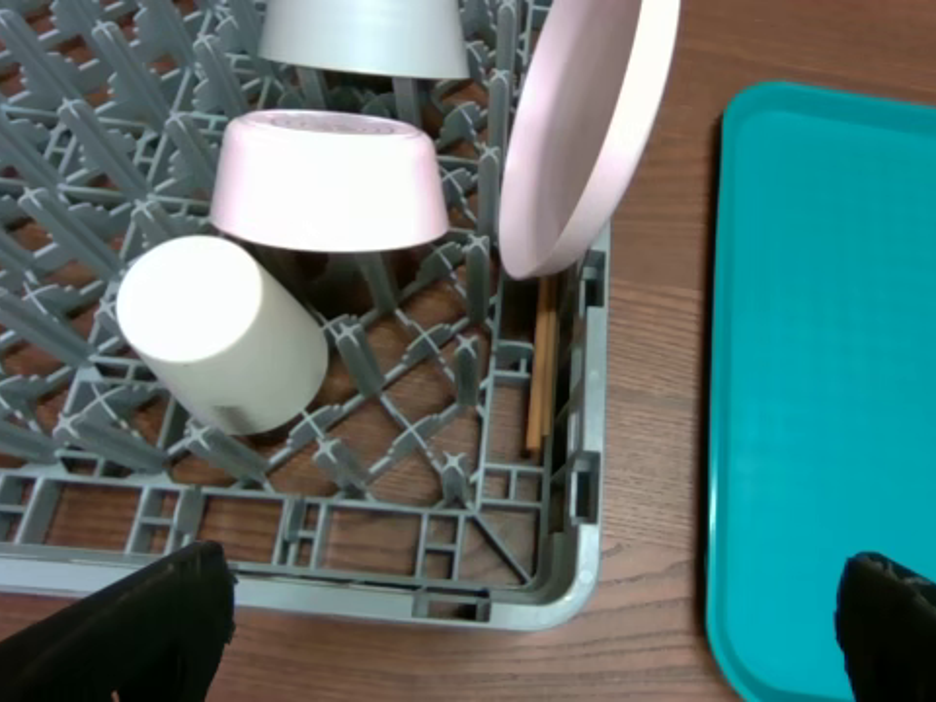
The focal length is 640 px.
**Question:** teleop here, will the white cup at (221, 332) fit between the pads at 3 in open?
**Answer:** Yes

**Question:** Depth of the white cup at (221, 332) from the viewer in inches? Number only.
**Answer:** 9.9

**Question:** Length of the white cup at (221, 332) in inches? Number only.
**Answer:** 3.9

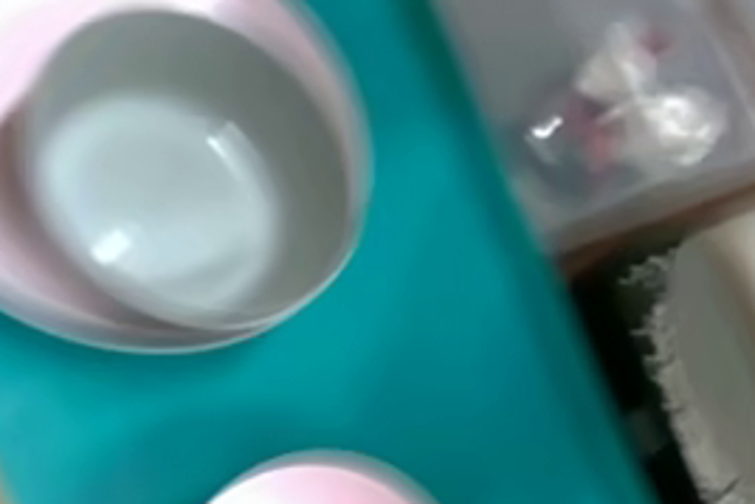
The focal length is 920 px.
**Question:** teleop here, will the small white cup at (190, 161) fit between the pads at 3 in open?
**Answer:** No

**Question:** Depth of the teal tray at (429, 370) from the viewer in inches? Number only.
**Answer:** 15.9

